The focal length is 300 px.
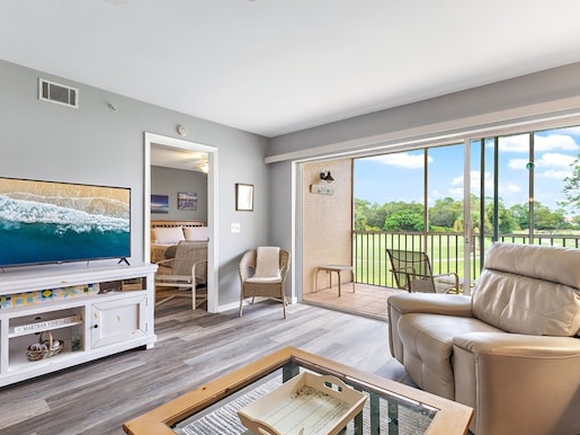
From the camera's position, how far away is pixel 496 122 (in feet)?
9.49

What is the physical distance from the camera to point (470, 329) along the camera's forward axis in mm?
1982

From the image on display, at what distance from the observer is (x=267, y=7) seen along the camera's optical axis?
6.19 feet

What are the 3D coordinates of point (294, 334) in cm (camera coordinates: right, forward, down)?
(4, 320, 124)

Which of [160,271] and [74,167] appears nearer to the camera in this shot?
[74,167]

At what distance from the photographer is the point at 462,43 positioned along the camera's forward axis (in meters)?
2.29

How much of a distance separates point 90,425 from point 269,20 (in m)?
2.71

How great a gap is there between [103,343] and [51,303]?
524 mm

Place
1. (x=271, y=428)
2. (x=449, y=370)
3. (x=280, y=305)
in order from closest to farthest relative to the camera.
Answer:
(x=271, y=428)
(x=449, y=370)
(x=280, y=305)

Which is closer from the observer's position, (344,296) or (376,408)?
(376,408)

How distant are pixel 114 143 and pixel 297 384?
292 cm

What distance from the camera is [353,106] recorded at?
139 inches

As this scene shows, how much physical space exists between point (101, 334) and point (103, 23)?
2.35m

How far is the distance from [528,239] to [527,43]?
1701 mm

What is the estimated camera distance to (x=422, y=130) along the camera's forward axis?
128 inches

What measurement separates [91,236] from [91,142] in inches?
36.3

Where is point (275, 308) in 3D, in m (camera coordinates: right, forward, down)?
(-0.21, 4.23, 1.27)

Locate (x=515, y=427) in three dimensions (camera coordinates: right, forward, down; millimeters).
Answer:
(1126, 1527, 1055)

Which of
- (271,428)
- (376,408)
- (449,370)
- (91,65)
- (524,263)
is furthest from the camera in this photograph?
(91,65)

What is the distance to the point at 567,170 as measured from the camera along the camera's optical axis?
2.80 meters

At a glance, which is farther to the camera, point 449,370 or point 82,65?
point 82,65

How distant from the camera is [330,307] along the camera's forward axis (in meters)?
4.22

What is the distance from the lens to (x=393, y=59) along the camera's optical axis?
250cm
